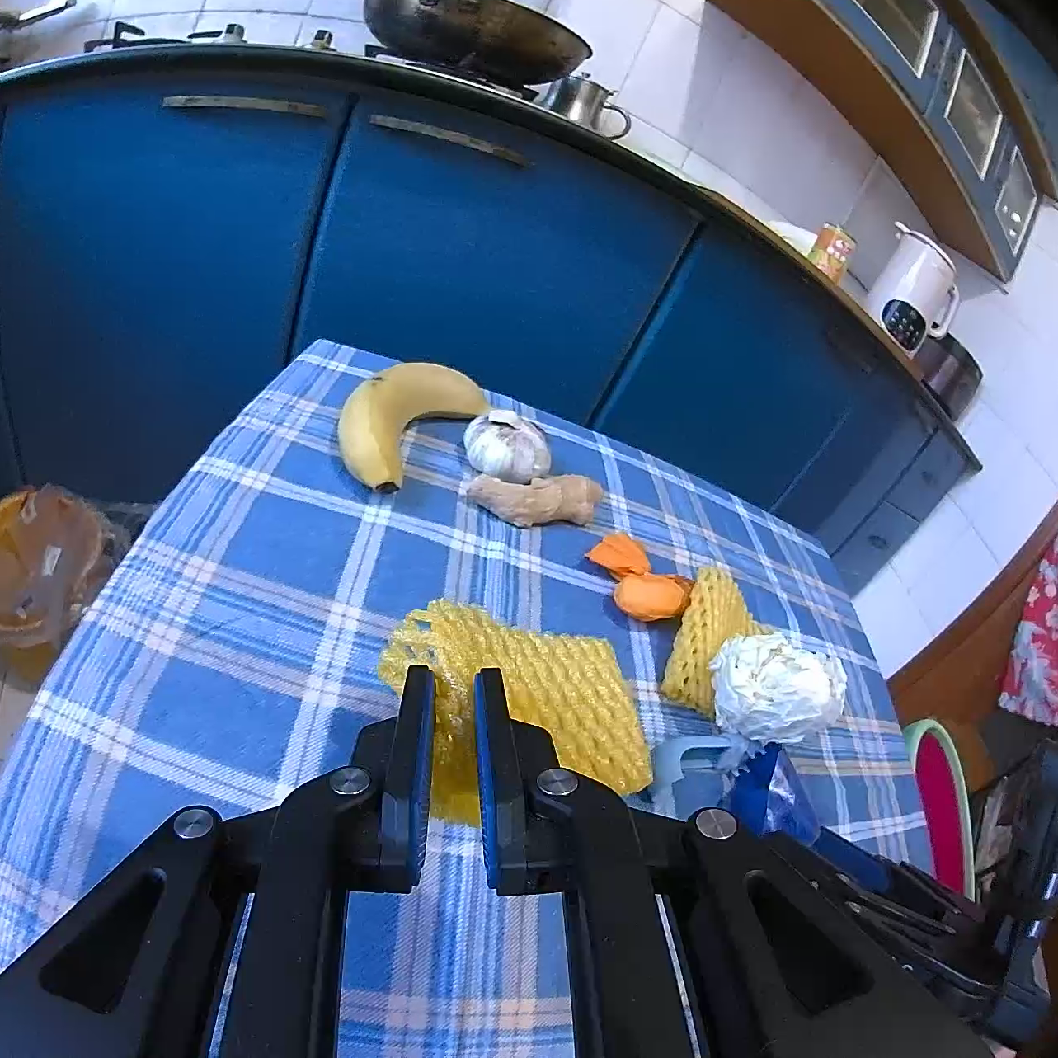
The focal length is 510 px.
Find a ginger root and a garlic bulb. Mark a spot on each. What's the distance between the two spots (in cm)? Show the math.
Ginger root: at (568, 497), depth: about 30.1 cm
Garlic bulb: at (504, 445), depth: about 30.2 cm
Offset across the image: about 5.0 cm
Depth offset = 30.2 - 30.1 = 0.1 cm
Total distance = sqrt(offset across the image^2 + depth offset^2) = sqrt(5.0^2 + 0.1^2) = 5.0 cm
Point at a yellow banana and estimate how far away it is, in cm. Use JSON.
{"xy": [403, 393], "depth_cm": 30.4}
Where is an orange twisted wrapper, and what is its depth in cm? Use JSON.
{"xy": [646, 594], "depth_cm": 26.1}
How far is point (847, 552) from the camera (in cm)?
103.6
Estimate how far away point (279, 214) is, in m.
0.381
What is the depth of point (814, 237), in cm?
67.9
